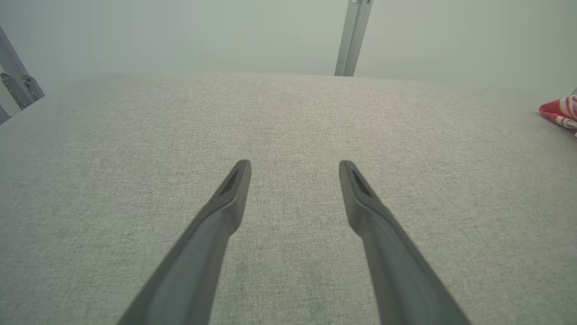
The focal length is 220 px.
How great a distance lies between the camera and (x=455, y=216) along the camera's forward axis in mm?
180

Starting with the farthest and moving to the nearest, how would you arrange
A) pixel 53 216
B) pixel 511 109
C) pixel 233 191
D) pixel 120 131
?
pixel 511 109, pixel 120 131, pixel 53 216, pixel 233 191

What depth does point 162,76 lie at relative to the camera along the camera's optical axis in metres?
0.329

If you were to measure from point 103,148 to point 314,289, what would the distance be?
0.737 feet

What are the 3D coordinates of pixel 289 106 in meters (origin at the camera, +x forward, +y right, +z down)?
(0.283, 0.002, -0.065)

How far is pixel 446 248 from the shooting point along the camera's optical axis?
0.160 metres

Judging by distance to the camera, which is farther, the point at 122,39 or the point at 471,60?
the point at 471,60

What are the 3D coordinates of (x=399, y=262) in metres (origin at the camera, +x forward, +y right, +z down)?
(0.064, 0.033, 0.031)

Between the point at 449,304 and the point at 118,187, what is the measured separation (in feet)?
0.705

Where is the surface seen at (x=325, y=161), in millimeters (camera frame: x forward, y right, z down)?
(214, 36, 4)

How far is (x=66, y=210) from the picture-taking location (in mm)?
156

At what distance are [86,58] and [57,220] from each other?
24.93 inches

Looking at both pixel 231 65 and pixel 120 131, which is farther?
pixel 231 65

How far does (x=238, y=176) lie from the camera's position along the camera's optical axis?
97 mm

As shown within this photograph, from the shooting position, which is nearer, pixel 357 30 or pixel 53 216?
pixel 53 216

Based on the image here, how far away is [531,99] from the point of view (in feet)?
1.278

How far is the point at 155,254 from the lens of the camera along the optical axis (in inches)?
5.57

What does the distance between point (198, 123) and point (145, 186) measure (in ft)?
0.299

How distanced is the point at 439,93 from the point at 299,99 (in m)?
0.250

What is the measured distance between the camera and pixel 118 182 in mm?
178

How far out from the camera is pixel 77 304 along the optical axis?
0.119 meters

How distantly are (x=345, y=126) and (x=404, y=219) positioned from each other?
123 millimetres

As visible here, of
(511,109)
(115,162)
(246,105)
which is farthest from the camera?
(511,109)
